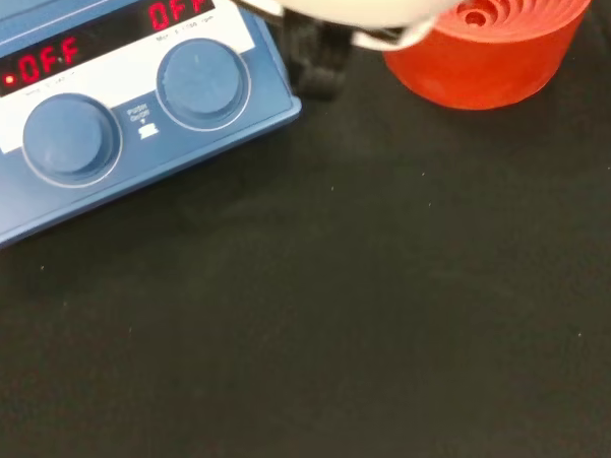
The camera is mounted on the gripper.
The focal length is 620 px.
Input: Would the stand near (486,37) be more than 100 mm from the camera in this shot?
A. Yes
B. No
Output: A
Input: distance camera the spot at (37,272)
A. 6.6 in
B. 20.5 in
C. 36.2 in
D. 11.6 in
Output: D
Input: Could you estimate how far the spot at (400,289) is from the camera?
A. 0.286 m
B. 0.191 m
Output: A
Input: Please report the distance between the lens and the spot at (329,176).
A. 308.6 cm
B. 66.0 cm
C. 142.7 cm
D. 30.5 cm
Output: D
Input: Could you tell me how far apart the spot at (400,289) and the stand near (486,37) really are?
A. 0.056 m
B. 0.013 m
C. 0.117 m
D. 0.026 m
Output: C
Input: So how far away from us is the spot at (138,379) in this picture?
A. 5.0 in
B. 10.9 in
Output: B
